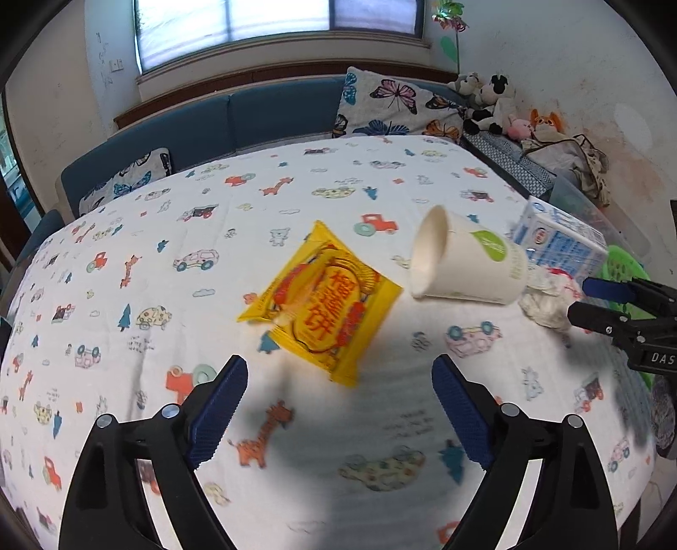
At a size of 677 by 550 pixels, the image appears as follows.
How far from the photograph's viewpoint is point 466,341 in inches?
7.04

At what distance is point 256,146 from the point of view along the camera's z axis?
3.186ft

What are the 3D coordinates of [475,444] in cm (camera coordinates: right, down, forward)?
(4.5, 5.1, 6.5)

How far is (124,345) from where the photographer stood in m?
0.17

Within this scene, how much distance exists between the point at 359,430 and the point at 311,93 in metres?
1.17

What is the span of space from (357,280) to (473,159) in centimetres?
38.6

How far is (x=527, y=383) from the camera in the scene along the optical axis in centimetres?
15.3

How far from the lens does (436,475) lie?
0.399 feet

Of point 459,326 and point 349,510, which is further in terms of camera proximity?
point 459,326

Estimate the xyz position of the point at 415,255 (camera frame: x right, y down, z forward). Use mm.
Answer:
(67, -28, 217)

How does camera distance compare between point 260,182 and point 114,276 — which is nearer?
point 114,276

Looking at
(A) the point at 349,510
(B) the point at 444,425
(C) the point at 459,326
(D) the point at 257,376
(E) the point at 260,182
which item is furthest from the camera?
(E) the point at 260,182

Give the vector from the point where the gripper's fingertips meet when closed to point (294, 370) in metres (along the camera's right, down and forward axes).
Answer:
(-0.029, 0.021, 0.038)

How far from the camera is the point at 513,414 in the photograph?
6.4 cm

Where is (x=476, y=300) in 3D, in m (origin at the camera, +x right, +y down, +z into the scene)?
(0.109, 0.010, 0.184)

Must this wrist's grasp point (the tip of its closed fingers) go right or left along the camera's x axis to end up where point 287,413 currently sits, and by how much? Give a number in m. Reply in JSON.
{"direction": "left", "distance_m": 0.032}

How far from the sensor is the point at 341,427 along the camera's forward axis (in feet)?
0.48

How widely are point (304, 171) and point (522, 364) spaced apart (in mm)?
345

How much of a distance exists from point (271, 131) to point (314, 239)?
1021 millimetres

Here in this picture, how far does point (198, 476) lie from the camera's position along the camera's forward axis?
4.65 inches

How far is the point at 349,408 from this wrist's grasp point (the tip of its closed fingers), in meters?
0.05

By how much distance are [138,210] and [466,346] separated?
1.523 ft

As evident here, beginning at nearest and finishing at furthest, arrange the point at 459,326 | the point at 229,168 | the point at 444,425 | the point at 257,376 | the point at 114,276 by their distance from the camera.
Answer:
the point at 444,425 → the point at 257,376 → the point at 459,326 → the point at 114,276 → the point at 229,168

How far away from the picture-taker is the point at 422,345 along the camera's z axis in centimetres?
17.9

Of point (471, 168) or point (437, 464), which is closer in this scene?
point (437, 464)

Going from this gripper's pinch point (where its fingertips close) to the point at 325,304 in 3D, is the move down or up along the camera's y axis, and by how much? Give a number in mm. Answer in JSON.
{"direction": "up", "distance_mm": 25}

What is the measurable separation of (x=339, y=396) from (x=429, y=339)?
0.255ft
